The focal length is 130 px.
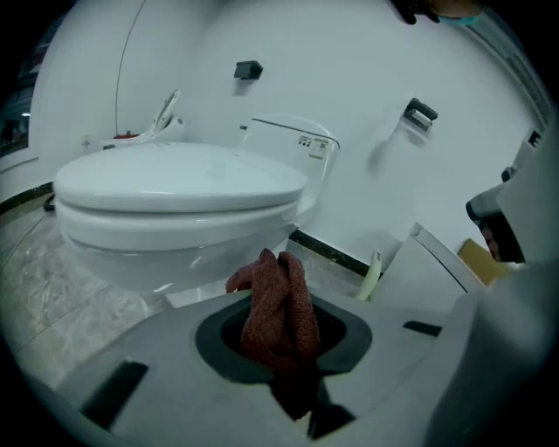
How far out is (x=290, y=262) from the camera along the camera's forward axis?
101mm

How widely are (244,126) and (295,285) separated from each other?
2.030ft

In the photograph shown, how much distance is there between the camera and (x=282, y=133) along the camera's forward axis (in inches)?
17.62

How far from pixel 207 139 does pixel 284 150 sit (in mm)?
907

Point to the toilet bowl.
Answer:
[166, 231]

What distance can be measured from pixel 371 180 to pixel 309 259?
610mm

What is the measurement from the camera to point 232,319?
6.1 cm

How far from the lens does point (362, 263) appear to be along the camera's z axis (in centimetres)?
80.4

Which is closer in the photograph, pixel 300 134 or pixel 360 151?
pixel 300 134

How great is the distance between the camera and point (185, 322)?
50 millimetres

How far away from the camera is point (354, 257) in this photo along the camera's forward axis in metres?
0.82

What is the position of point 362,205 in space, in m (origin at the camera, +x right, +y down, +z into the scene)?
(0.500, -0.098, 0.711)

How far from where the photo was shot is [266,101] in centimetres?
69.9

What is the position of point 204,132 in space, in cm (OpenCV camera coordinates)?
(-64.7, -77.9, 92.2)

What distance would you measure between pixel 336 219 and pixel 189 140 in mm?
1461

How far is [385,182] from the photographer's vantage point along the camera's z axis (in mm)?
621

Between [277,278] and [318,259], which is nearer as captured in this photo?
[277,278]

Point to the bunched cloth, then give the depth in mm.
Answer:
[278,300], 75 mm

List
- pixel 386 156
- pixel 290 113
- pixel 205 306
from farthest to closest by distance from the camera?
pixel 290 113, pixel 386 156, pixel 205 306
